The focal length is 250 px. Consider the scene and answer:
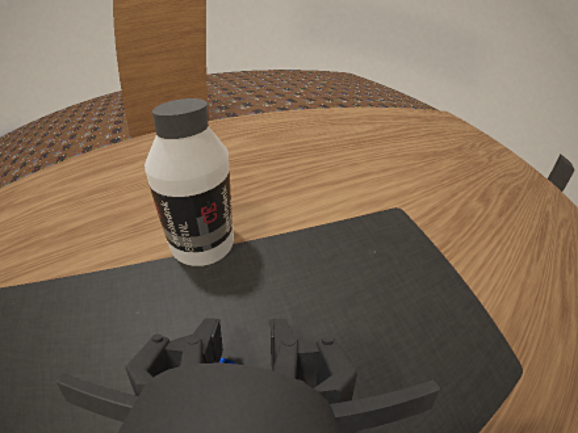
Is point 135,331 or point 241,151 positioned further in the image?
point 241,151

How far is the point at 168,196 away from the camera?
12.2 cm

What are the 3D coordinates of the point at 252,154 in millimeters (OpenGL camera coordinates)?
(-43, 75, -290)

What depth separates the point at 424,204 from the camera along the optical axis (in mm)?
251

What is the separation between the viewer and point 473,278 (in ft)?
0.579

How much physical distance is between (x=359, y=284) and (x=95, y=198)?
0.263 metres

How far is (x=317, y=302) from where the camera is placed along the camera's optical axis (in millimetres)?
153

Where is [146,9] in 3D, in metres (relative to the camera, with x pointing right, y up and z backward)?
(-0.775, 1.169, -0.881)

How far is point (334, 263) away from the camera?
0.587ft

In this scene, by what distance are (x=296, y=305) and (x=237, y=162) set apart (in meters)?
0.182

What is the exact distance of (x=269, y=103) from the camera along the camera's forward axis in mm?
2435

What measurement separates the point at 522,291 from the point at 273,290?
249mm

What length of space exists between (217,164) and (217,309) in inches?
3.41

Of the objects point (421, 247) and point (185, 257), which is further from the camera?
point (421, 247)

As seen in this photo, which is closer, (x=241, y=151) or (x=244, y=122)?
(x=241, y=151)

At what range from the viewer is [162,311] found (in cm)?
13.4

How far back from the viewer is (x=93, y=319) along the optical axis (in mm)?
117

